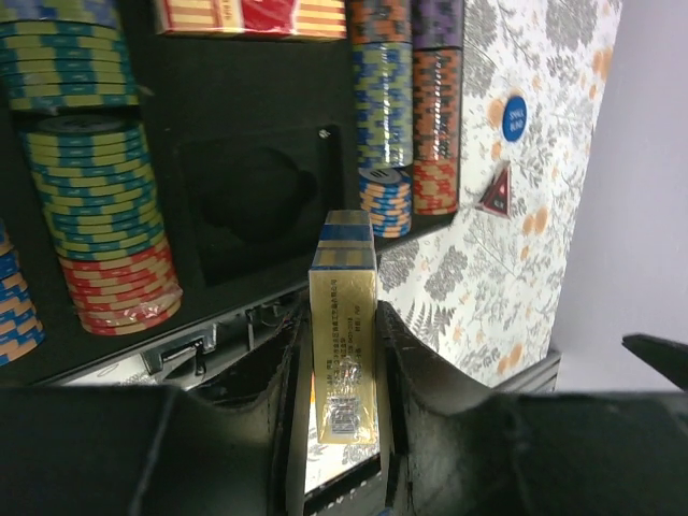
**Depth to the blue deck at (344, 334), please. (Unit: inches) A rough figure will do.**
5 inches

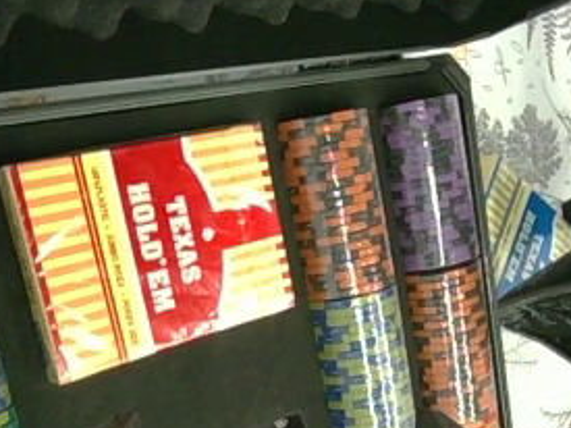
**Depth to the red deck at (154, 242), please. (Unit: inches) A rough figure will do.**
10 inches

